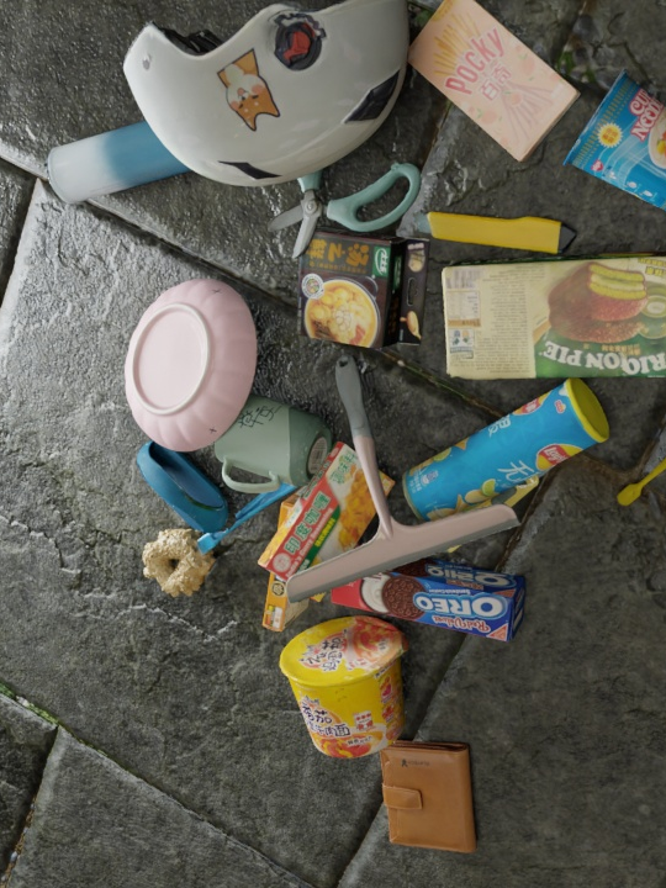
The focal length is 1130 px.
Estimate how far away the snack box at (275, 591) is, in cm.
127.0
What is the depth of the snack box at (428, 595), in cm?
123.5
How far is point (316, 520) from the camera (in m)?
1.196
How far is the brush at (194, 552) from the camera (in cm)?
131.7
